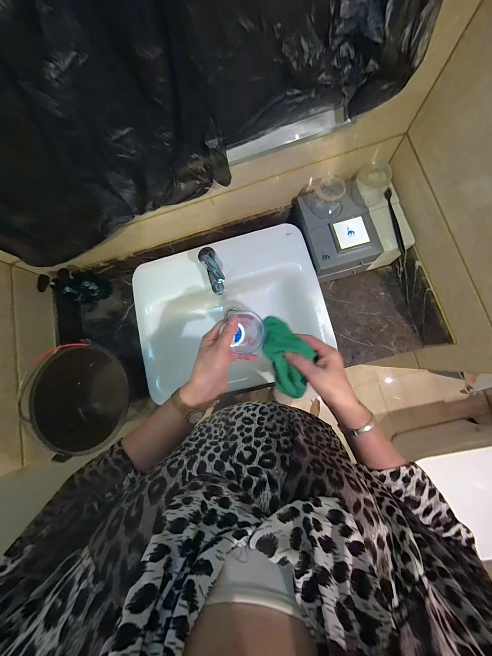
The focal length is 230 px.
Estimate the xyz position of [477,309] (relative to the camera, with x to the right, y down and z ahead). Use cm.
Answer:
(50.1, -4.0, 49.4)

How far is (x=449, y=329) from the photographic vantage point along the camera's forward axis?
1.889 ft

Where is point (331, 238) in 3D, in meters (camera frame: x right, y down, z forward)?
(0.237, -0.249, 0.630)

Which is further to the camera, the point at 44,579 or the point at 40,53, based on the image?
the point at 40,53

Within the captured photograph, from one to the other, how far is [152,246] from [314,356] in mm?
616

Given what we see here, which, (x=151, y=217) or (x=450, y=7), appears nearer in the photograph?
(x=450, y=7)

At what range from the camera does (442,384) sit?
1188 millimetres

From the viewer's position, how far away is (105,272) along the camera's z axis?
77.4cm

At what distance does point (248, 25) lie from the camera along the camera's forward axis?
1.001 ft

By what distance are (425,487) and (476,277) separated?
17.15 inches

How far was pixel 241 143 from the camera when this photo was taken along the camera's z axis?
0.451 m

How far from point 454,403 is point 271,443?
55.64 inches

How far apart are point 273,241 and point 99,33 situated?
1.635ft

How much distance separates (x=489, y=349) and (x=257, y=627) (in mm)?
641

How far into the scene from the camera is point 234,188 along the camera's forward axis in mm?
591

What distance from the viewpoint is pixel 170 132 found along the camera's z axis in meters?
0.375

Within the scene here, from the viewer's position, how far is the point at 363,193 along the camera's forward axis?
619mm

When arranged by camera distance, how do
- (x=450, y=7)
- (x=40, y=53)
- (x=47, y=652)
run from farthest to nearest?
(x=450, y=7)
(x=40, y=53)
(x=47, y=652)

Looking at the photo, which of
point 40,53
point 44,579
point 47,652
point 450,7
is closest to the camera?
point 47,652

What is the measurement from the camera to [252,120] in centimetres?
41.7

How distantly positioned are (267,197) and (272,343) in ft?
1.584

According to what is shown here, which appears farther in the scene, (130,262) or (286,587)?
(130,262)

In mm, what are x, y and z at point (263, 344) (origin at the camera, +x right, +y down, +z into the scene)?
(29, 28, 391)
